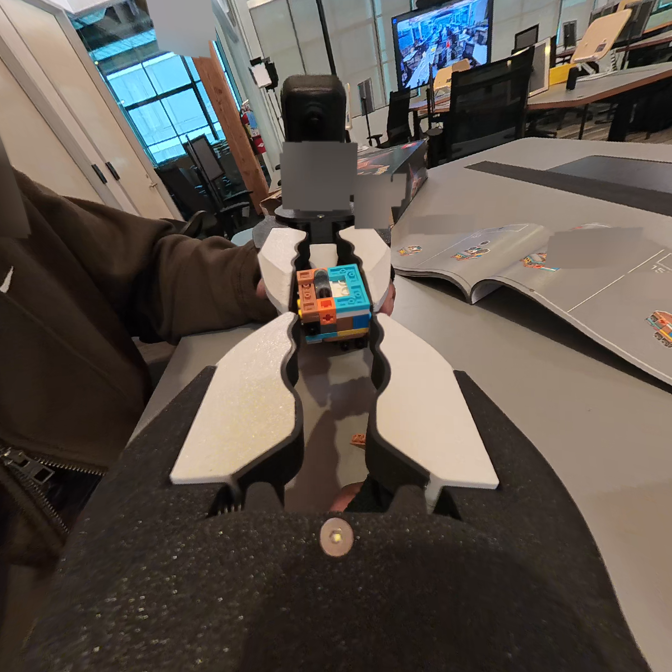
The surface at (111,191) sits 265.9 cm from the camera.
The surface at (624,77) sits 174.1 cm from the camera.
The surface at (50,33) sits 260.6 cm from the camera.
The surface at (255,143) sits 260.7 cm from the camera.
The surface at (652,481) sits 13.8 cm from the camera.
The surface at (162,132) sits 486.4 cm from the camera.
